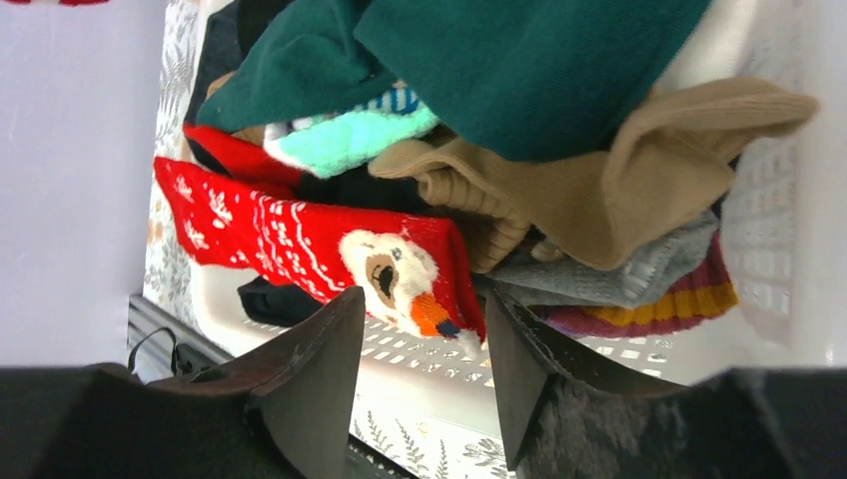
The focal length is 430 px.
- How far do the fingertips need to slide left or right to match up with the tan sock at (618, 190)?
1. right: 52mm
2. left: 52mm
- 1. right: 52mm
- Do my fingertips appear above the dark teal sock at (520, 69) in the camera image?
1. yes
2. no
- 2. no
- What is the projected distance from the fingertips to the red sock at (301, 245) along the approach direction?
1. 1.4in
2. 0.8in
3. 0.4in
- 1. 1.4in
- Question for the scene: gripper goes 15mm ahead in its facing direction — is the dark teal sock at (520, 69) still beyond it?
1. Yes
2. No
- 1. Yes
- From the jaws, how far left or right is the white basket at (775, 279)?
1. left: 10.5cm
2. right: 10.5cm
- 2. right: 10.5cm
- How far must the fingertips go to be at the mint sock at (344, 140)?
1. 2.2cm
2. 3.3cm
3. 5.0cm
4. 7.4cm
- 4. 7.4cm
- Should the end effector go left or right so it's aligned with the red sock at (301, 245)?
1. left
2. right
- 1. left
